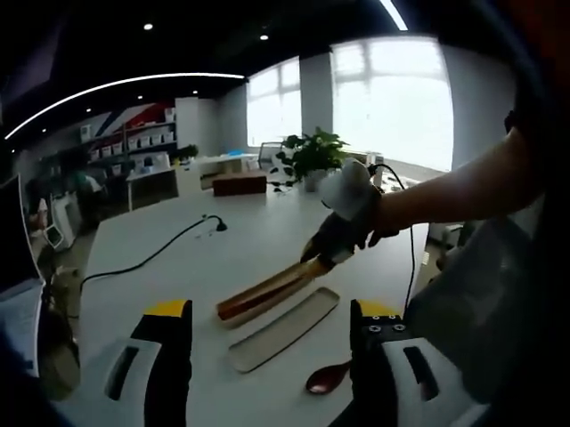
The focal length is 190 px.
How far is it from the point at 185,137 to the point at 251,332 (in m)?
6.068

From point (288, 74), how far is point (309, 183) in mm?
3176

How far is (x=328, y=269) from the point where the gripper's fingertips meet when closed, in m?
0.188

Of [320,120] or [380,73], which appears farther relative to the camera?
[320,120]

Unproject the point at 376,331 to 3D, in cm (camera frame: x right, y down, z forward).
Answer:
(5.0, 5.8, 7.2)

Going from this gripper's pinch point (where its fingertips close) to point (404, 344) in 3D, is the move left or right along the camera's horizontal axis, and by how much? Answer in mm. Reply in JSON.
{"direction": "right", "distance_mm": 59}

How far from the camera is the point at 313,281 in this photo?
0.400 meters

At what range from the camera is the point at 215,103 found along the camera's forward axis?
5321 millimetres

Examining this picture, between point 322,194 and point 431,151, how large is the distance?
2347mm

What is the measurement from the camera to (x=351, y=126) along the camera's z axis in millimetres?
2348

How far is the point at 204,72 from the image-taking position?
10.027 feet

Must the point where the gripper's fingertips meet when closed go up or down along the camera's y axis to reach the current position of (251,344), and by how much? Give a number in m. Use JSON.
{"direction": "down", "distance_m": 0.162}

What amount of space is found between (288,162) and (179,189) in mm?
2414

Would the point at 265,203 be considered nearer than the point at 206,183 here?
Yes

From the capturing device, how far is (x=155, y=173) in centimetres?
266.3

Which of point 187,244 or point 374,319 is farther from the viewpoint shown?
point 187,244

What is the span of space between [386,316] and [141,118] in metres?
6.382

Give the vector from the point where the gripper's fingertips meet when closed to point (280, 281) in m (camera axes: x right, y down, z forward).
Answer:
(0.011, 0.092, 0.265)

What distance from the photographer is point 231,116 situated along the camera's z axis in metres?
4.829

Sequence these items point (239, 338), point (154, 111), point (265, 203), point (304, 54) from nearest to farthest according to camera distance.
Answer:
point (239, 338) < point (265, 203) < point (304, 54) < point (154, 111)

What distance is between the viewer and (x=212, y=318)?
30.5cm

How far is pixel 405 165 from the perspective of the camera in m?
1.911

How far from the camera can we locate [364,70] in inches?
71.80

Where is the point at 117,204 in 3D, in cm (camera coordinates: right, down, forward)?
(-430.4, -30.3, 370.9)

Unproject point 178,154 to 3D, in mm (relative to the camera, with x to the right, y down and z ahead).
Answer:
(-1866, -1157, 3094)

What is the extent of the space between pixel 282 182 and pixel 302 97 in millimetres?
2575

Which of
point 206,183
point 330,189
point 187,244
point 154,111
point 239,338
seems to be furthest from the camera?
point 154,111
